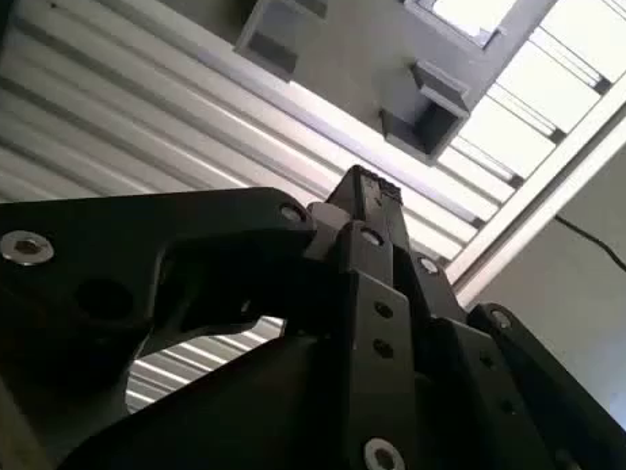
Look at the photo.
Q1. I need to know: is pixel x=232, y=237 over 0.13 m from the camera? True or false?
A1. false

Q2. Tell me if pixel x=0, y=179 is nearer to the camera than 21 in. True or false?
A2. true

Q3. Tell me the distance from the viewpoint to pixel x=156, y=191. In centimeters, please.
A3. about 38.2 cm

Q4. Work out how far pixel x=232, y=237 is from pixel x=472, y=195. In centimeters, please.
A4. about 29.6 cm

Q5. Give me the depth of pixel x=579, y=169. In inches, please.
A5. about 13.6 in

